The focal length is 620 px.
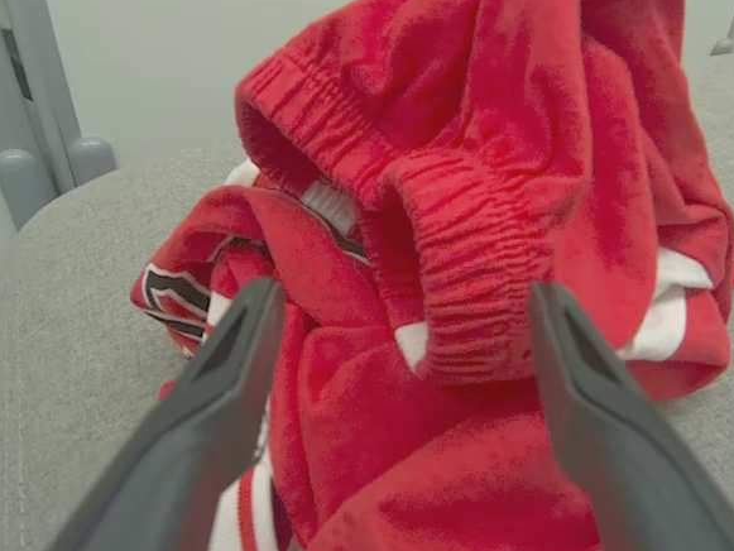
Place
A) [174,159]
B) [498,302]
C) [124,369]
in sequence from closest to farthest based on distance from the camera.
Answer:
[498,302], [124,369], [174,159]

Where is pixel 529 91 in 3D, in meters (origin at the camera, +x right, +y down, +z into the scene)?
(0.033, -0.037, 0.123)

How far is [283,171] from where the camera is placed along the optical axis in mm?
175

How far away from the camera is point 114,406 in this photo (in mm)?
243

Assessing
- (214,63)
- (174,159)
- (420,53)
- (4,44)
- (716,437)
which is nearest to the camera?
(420,53)

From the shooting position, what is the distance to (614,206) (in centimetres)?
14.4

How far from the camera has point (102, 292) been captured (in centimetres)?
29.2

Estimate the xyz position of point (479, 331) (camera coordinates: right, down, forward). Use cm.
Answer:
(2.2, 1.1, 12.3)

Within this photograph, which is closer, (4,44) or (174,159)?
(174,159)

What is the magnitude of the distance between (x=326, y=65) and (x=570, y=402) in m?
0.11

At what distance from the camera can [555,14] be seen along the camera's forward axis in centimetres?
12.0

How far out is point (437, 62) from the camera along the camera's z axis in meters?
0.14

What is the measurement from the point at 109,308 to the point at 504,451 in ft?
0.69

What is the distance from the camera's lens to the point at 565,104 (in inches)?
4.74

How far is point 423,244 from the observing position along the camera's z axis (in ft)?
0.40

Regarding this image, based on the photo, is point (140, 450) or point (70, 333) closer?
point (140, 450)

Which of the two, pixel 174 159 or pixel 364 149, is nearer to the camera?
pixel 364 149

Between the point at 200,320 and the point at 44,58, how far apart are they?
0.50 metres

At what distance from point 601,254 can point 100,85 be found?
1.952 ft

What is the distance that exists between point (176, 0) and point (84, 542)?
2.048ft

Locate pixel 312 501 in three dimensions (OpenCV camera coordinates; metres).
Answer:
(-0.013, 0.055, 0.155)

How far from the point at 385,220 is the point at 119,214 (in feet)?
0.78

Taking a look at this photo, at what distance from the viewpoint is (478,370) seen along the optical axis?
0.421 ft
